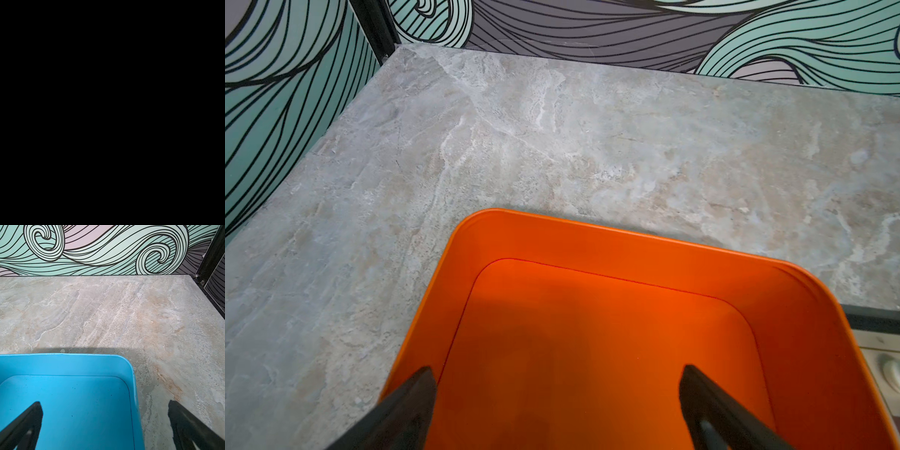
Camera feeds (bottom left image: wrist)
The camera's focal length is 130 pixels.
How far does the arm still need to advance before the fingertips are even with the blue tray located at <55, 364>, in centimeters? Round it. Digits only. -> 7
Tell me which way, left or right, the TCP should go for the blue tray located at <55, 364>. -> left
